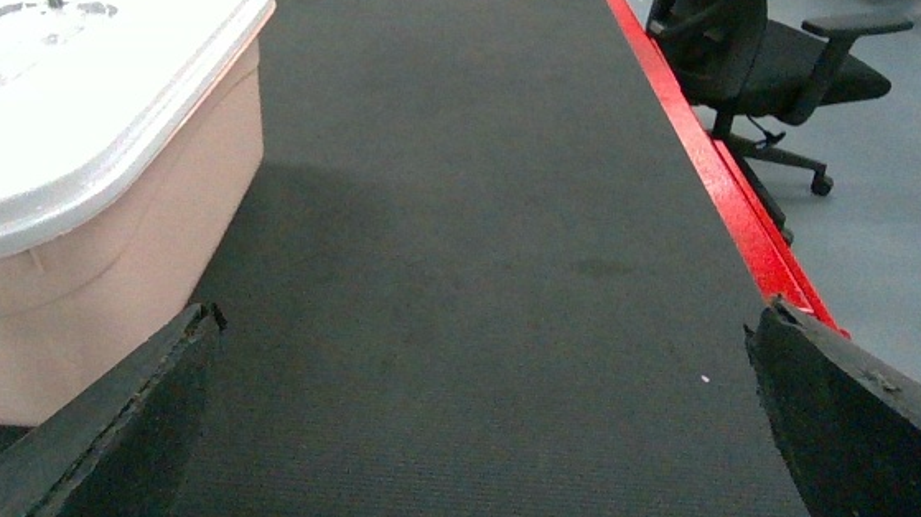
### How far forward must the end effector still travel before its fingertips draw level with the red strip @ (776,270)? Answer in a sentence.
The fingertips would draw level with the red strip @ (776,270) after a forward move of 28.3 cm.

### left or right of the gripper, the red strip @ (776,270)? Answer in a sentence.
Compared with the jaws, the red strip @ (776,270) is off to the right.

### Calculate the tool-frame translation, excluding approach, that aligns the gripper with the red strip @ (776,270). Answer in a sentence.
To center the red strip @ (776,270) on the tool axis, the gripper moves 22.9 cm right and 21.2 cm down.

